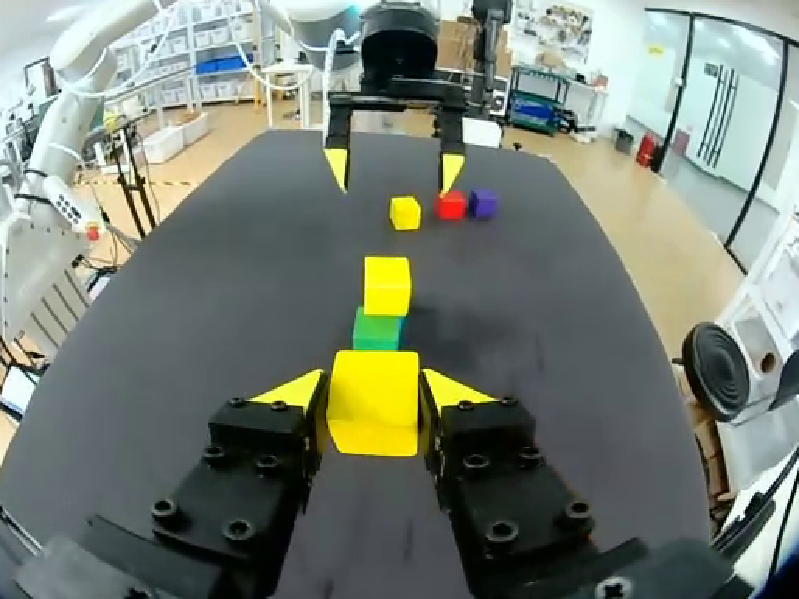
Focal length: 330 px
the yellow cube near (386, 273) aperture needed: 3.1 cm.
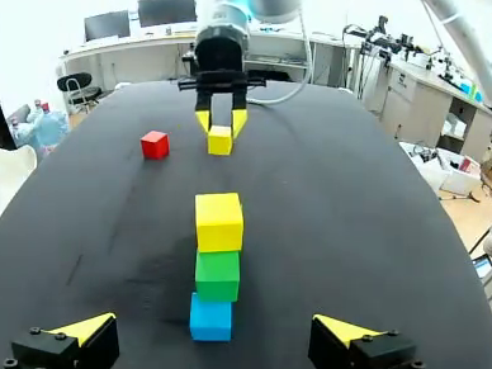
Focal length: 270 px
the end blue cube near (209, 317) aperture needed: 3.0 cm.
